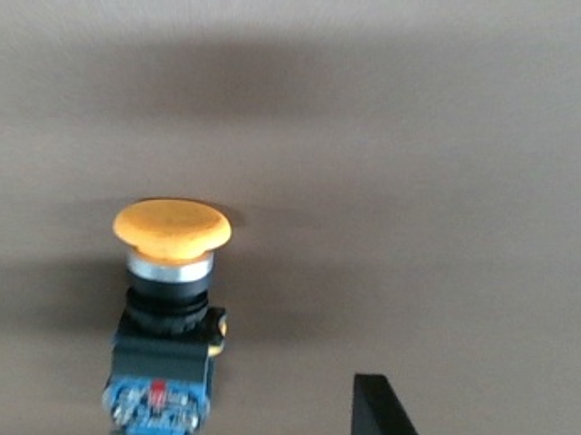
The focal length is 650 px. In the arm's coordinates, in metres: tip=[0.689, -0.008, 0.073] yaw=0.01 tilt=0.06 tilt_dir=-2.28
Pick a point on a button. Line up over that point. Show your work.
Button: at (165, 318)
Where the gripper would land: (183, 307)
Offset right in the image ~ -0.005 m
Offset up in the image ~ -0.003 m
Image right, in the arm's axes = (cos(yaw), sin(yaw)) = (cos(0.01), sin(0.01)) = (1.000, 0.010)
Image up, in the arm's axes = (-sin(yaw), cos(yaw)) = (-0.010, 1.000)
Move = offset right * image right + offset up * image up = -0.005 * (1.000, 0.010) + (-0.003) * (-0.010, 1.000) = (-0.005, -0.003) m
New position = tip + move = (0.689, -0.008) + (-0.005, -0.003) = (0.684, -0.011) m
Distance to move = sqrt((-0.005)**2 + (-0.003)**2) = 0.006 m
Already lined up (within 0.02 m)? 0.006 < 0.02, so yes
